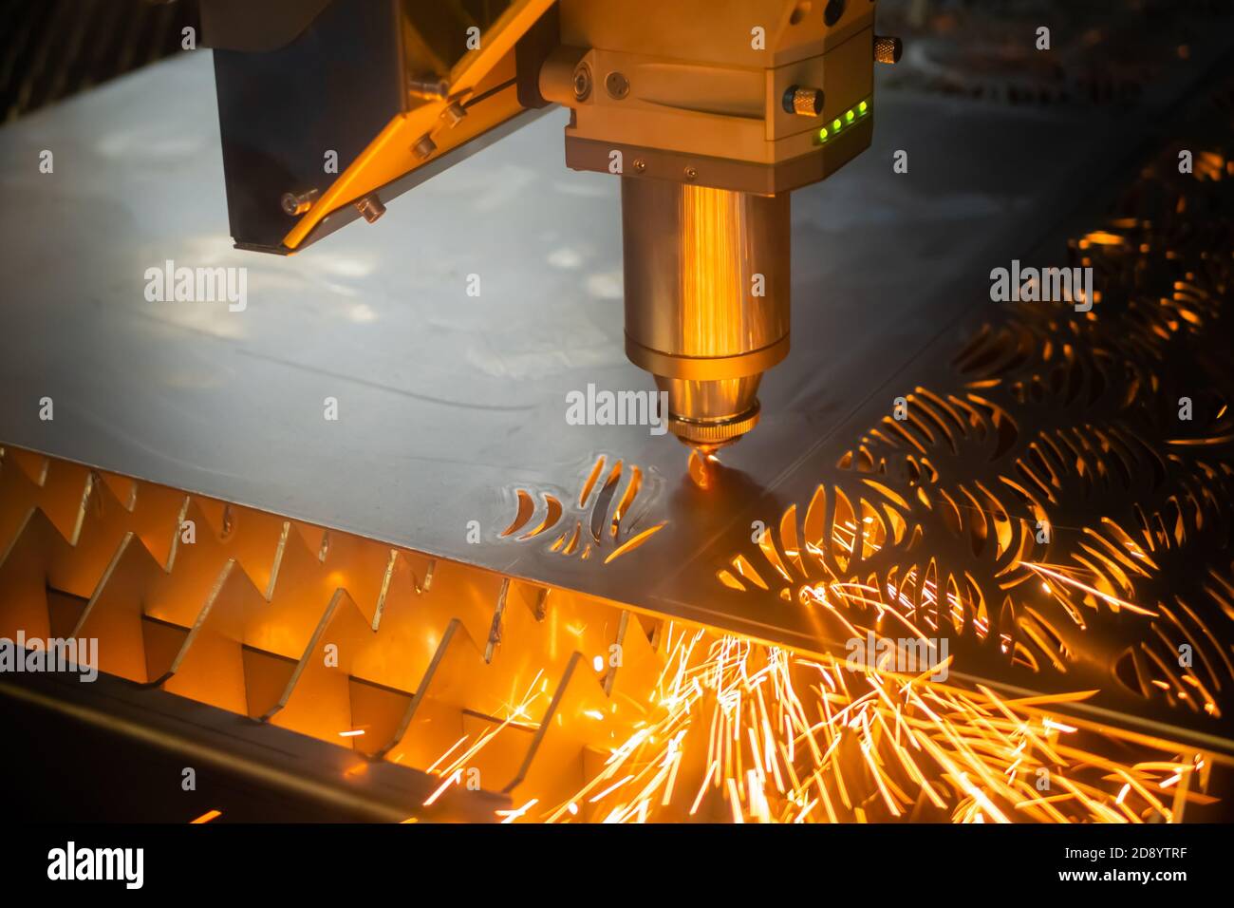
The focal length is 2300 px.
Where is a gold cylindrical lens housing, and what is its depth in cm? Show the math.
Position in the image: (706, 300)
Endpoints: (691, 184), (719, 446)
Apparent span = sqrt((719 - 691)^2 + (446 - 184)^2) = 263 px
True span ≈ 10.5 cm
Distance from the camera = focal length * true span / apparent span = 2300 * 10.5 / 263 = 91.8 cm
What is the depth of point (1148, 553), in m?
0.970
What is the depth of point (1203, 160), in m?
1.302
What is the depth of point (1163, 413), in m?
1.063
